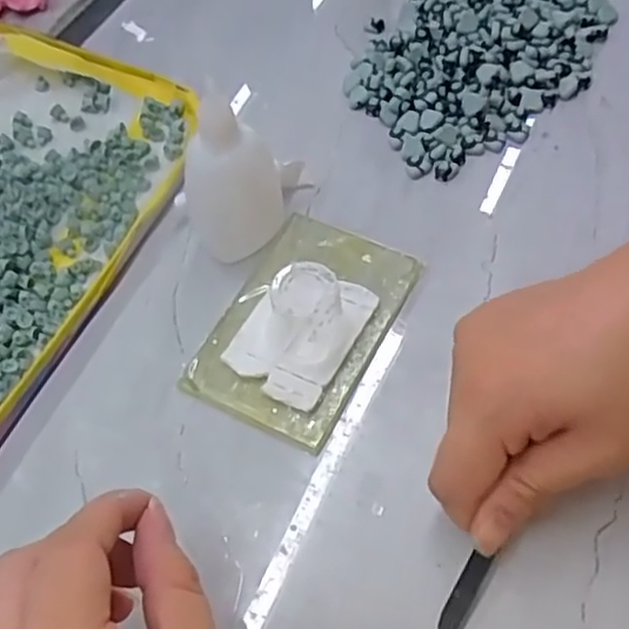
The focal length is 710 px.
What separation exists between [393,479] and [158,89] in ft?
0.848

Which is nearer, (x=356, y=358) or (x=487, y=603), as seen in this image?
(x=487, y=603)

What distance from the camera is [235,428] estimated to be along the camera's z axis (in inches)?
11.70

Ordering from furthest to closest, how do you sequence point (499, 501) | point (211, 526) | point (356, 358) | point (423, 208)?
1. point (423, 208)
2. point (356, 358)
3. point (211, 526)
4. point (499, 501)

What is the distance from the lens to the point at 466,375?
0.812 ft

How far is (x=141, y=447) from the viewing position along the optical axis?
297 mm

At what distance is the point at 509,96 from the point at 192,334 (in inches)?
8.44

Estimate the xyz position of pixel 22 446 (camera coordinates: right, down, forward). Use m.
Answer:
(-0.126, 0.057, 0.300)

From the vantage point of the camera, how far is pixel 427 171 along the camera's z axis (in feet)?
1.199

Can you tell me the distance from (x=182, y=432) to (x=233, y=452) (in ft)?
0.080

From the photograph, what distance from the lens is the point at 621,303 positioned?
23.7cm

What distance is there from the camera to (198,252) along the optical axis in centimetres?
34.6

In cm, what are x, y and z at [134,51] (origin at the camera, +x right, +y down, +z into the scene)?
(-10.8, -15.8, 42.7)

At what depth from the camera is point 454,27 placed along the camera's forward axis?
40.2cm

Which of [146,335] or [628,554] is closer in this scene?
[628,554]

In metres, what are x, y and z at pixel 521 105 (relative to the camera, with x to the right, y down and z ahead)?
(0.112, -0.113, 0.386)

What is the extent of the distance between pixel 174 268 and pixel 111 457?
98mm

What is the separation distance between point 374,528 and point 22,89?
1.037 feet

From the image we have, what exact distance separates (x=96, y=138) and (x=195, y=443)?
7.47 inches

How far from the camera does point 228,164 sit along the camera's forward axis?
11.91 inches

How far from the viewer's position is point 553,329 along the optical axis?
0.775 feet

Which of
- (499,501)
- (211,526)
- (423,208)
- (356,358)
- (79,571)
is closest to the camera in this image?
(79,571)

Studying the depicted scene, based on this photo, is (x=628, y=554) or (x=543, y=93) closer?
(x=628, y=554)
